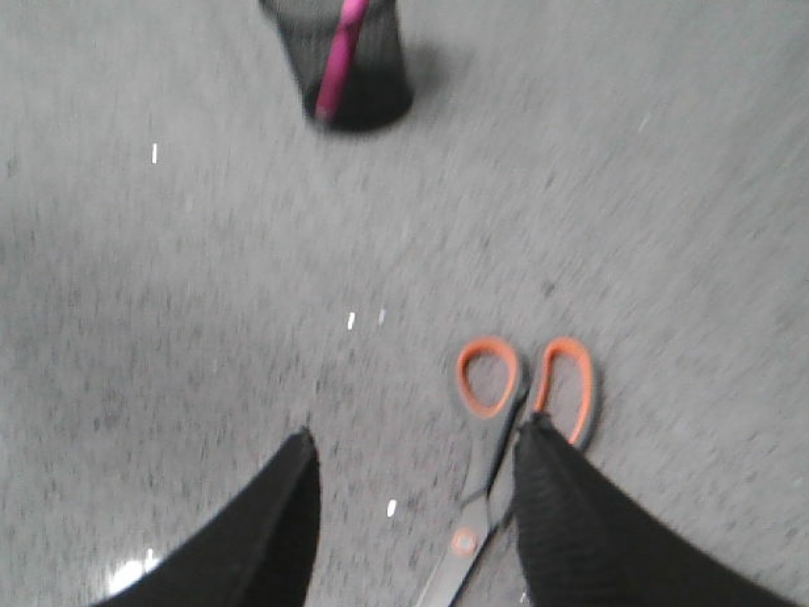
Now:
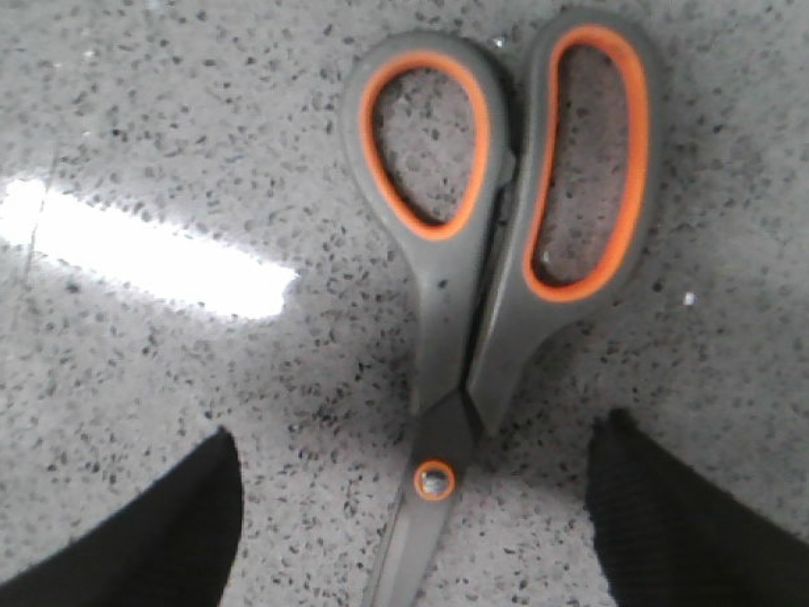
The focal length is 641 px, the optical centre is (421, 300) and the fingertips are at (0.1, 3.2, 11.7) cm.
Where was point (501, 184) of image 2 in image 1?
[519, 398]
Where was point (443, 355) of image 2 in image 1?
[478, 472]
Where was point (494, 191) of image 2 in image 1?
[515, 397]
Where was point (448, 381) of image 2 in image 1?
[478, 484]
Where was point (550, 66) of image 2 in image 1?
[545, 353]
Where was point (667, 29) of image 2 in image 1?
[604, 352]
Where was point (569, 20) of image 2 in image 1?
[556, 340]
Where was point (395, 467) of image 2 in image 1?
[444, 541]
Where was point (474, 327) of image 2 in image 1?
[497, 463]
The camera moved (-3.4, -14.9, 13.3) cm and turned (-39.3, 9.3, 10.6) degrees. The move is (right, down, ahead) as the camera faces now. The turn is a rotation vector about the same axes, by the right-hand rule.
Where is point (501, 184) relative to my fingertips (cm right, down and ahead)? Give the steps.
In image 1: (519, 398)
Lens distortion: small
Corrected for the turn = (519, 398) rotated by (39.3, -9.3, -10.6) degrees = (390, -89)
Parallax in y = -89 - 184 = -273 px
Pixels from centre = -89 - 300 = -389 px
Depth = (focal length * move down - pixels from centre * move ahead) / parallax = (641 * (-14.9) - (-389) * 13.3) / (-273) = (-9550.9 - (-5173.7)) / (-273) = -4377.2 / (-273) = 16.0 cm
Right of the camera = (x - centre x) * depth / focal length = (501 - 421) * 16.0 / 641 = 2.0 cm
Down from the camera = (y - centre y) * depth / focal length = (184 - 300) * 16.0 / 641 = -2.9 cm
Offset = (right, down, depth) - fingertips = (2.0, -2.9, 16.0) - (0.1, 3.2, 11.7) = (1.9, -6.1, 4.3) cm
Between the fingers? no
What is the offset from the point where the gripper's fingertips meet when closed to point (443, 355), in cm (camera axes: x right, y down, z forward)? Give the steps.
In image 1: (478, 472)
Lens distortion: small
Corrected for the turn = (478, 472) rotated by (39.3, -9.3, -10.6) degrees = (359, 8)
Parallax in y = 8 - 355 = -347 px
Pixels from centre = 8 - 300 = -292 px
Depth = (focal length * move down - pixels from centre * move ahead) / parallax = (641 * (-14.9) - (-292) * 13.3) / (-347) = (-9550.9 - (-3883.6)) / (-347) = -5667.3 / (-347) = 16.3 cm
Right of the camera = (x - centre x) * depth / focal length = (443 - 421) * 16.3 / 641 = 0.6 cm
Down from the camera = (y - centre y) * depth / focal length = (355 - 300) * 16.3 / 641 = 1.4 cm
Offset = (right, down, depth) - fingertips = (0.6, 1.4, 16.3) - (0.1, 3.2, 11.7) = (0.5, -1.8, 4.6) cm
Between the fingers? no
